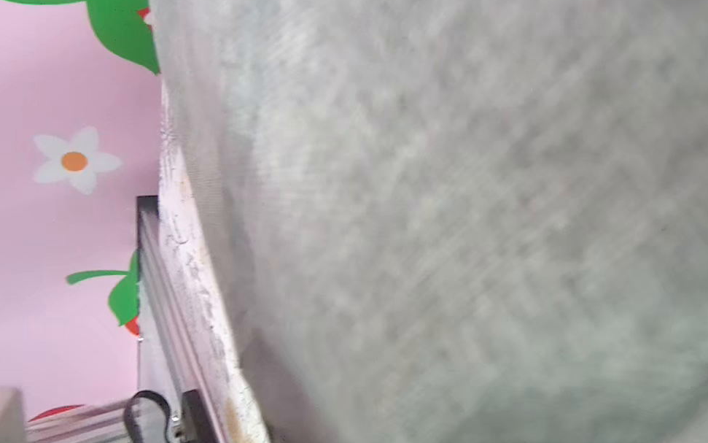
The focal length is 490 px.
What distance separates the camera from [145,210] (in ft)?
1.734

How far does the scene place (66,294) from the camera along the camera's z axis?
22.26 inches

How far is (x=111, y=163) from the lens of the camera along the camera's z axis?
508mm

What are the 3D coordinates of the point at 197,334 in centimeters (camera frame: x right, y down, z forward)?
(-11.0, 7.8, 38.9)

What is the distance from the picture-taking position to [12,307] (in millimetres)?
554

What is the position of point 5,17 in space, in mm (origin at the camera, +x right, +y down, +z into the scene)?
(-246, -138, 424)

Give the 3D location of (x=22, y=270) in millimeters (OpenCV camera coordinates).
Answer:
(-302, 44, 538)

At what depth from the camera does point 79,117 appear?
18.82 inches

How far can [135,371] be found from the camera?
2.158 ft

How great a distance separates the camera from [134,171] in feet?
1.700

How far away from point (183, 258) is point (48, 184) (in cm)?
17.3

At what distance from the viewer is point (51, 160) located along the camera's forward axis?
1.611 ft

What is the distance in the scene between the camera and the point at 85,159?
0.499m
